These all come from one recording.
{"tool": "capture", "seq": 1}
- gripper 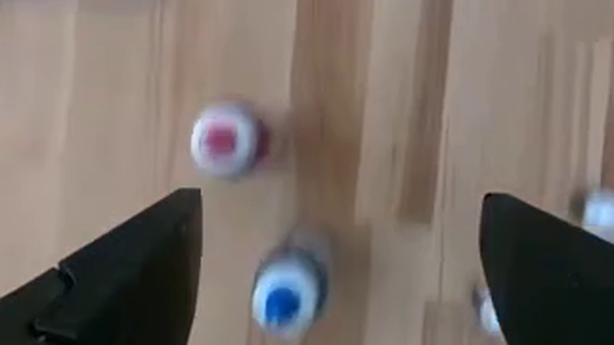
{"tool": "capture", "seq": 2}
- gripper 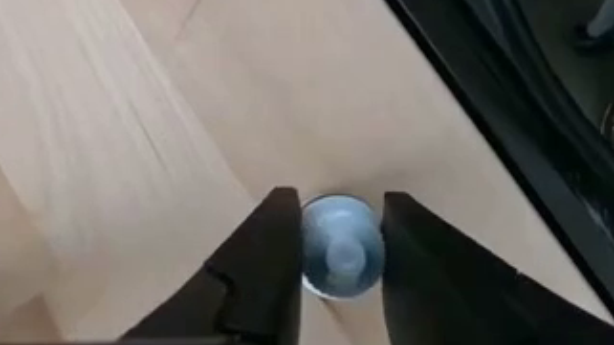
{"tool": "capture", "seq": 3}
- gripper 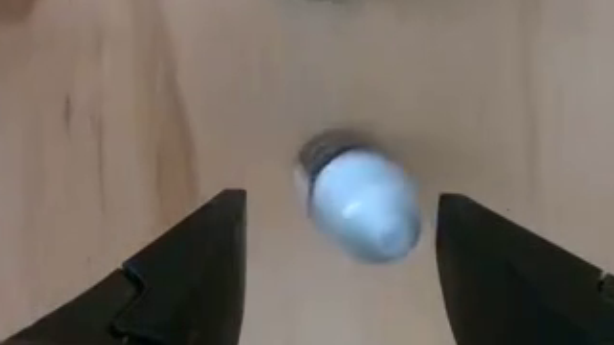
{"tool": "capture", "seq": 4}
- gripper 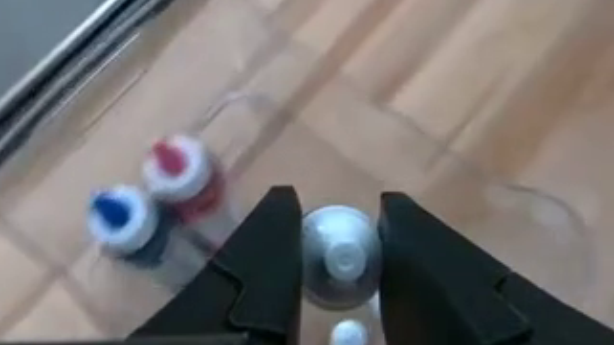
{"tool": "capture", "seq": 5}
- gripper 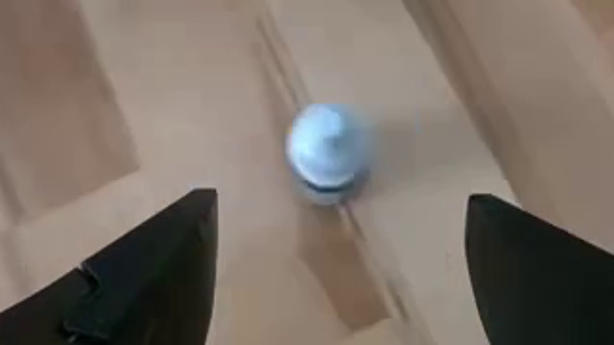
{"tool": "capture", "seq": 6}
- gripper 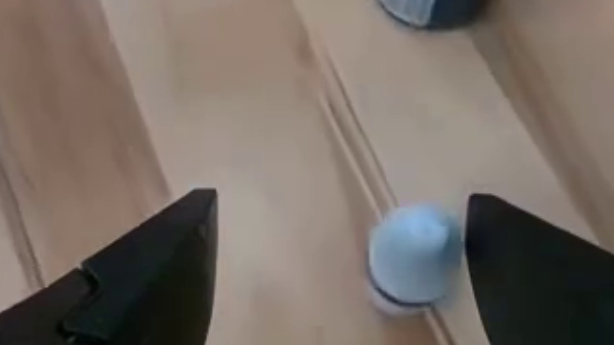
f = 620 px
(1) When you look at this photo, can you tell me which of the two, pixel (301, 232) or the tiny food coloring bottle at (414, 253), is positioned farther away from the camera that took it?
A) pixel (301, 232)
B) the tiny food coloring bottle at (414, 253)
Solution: A
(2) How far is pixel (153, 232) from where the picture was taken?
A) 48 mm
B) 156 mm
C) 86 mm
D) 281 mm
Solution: C
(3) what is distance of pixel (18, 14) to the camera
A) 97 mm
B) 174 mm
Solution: B
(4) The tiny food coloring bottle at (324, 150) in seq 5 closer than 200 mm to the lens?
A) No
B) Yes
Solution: B
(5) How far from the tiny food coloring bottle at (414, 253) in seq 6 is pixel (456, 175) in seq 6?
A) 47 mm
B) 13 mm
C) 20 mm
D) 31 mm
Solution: A
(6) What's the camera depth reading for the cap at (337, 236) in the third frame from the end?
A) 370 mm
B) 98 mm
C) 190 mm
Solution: B
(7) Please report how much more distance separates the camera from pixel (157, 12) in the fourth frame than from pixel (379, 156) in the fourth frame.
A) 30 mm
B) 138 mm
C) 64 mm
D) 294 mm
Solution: C
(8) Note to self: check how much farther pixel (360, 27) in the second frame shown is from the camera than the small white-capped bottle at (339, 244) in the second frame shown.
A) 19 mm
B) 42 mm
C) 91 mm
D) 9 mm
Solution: B
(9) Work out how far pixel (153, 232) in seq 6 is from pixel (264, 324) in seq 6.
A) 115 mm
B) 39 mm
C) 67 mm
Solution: C
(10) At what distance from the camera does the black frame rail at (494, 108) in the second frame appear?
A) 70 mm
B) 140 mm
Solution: B
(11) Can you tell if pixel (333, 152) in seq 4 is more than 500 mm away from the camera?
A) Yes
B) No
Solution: B
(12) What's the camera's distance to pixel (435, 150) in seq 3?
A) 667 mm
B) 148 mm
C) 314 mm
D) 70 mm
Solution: B
